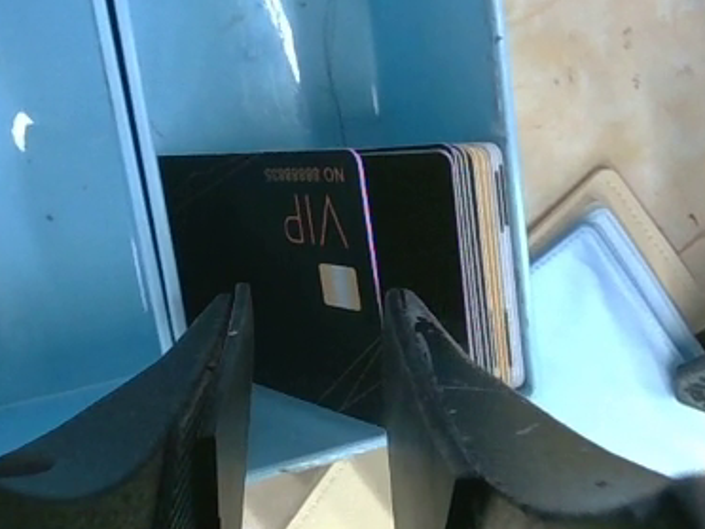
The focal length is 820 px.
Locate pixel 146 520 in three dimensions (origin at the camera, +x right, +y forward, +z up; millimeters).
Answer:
(-15, 62, -19)

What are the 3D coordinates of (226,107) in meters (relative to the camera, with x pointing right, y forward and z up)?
(-0.034, 0.219, 0.043)

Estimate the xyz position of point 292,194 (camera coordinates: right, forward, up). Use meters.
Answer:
(-0.014, 0.185, 0.016)

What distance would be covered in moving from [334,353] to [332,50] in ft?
0.286

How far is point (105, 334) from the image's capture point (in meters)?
0.222

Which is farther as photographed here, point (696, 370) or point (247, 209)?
point (696, 370)

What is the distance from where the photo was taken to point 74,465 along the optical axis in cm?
7.3

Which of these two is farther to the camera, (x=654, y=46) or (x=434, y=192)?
(x=654, y=46)

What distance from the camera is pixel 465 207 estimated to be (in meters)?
0.164

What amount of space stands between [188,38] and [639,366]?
171mm

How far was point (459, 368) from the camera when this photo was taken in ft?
0.352

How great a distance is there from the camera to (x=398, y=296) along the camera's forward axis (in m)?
0.144

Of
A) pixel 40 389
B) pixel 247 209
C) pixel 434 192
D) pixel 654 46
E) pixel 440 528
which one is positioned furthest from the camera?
pixel 654 46

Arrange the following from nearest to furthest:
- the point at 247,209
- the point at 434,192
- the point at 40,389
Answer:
1. the point at 434,192
2. the point at 247,209
3. the point at 40,389

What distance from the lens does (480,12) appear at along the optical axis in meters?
0.165

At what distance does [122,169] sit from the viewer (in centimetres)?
21.4

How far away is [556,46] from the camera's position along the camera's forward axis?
24.1 cm

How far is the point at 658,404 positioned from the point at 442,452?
212 millimetres

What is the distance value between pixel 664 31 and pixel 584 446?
20.3 cm

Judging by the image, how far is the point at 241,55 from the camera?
21.7cm

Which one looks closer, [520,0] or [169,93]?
[169,93]

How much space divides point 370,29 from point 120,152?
3.01 inches
